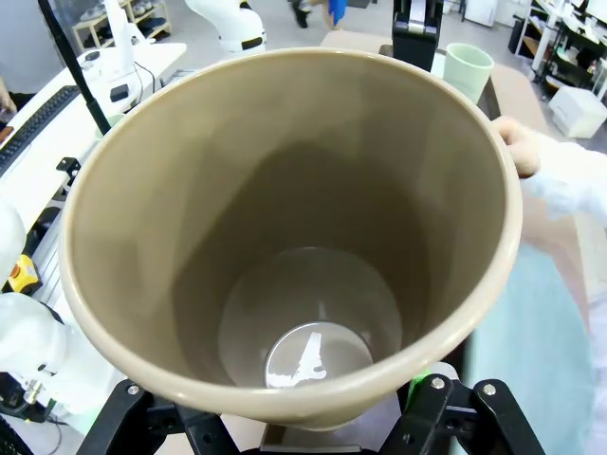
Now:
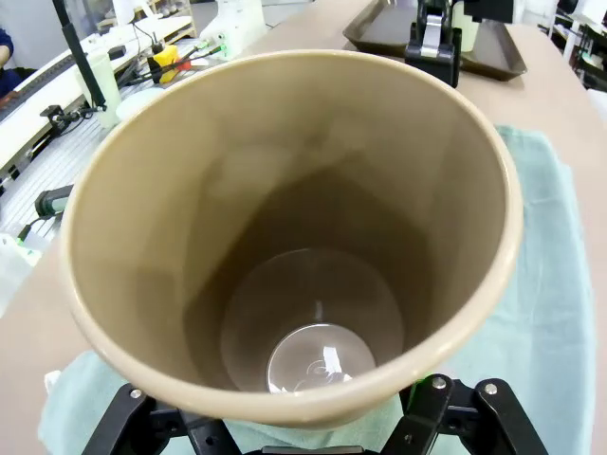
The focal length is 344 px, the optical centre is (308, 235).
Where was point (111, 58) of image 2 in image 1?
[114, 99]
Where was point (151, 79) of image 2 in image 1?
hidden
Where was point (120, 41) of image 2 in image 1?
[119, 74]
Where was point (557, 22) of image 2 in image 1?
[532, 14]
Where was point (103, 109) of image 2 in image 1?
hidden
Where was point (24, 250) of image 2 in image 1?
hidden
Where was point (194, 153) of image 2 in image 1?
hidden
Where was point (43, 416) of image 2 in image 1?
out of view
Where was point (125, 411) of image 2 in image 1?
on the gripper
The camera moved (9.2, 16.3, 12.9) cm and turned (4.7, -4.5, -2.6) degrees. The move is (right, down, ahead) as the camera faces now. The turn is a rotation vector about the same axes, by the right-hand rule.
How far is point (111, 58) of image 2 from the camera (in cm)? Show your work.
Same point in image 1: (114, 99)
Lens distortion: too large to triangulate
Estimated depth ≈ 79.8 cm
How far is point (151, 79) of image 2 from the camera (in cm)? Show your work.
Same point in image 1: hidden, so can't triangulate
Estimated depth ≈ 75.6 cm
